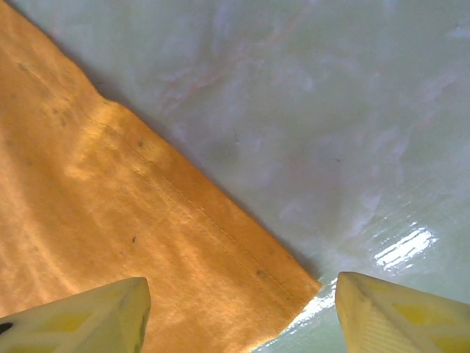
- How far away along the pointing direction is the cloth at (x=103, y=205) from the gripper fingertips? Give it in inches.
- 2.3 inches
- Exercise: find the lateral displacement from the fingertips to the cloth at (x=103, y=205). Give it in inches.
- 2.8 inches to the left
